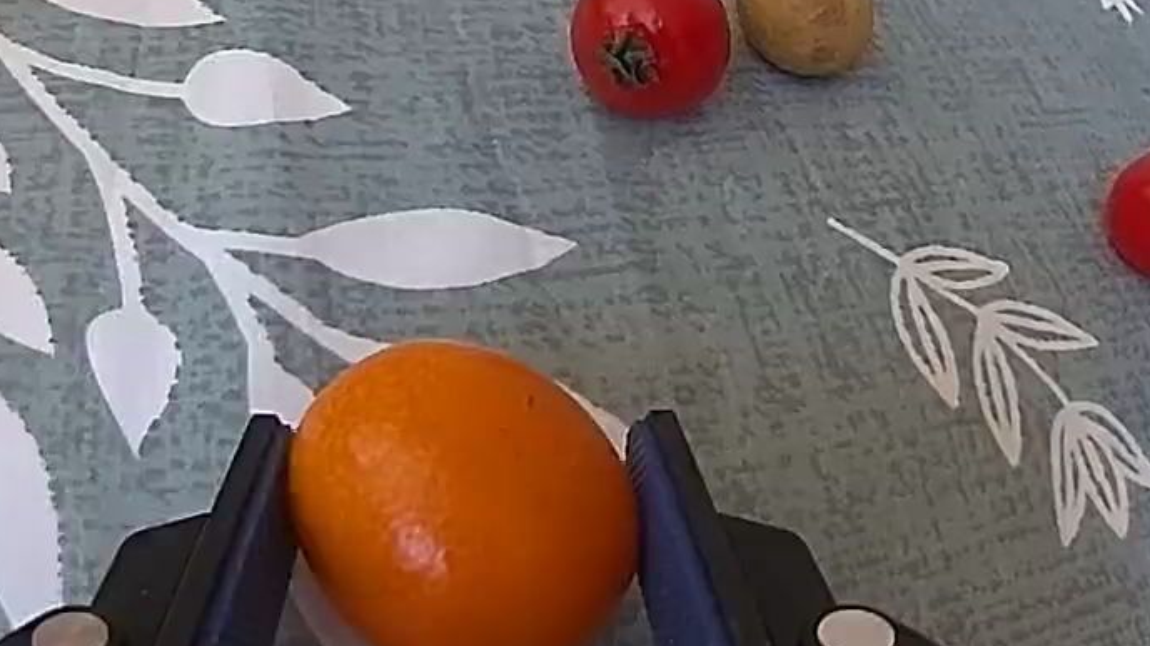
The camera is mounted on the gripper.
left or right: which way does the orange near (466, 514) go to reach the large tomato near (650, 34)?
right
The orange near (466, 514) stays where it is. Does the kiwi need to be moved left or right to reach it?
left
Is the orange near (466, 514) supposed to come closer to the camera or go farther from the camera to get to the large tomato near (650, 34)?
farther
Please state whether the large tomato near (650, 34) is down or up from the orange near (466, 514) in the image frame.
up
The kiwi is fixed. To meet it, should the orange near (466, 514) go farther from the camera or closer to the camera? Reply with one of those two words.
farther
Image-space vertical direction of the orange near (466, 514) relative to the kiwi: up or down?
down
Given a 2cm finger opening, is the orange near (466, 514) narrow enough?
No
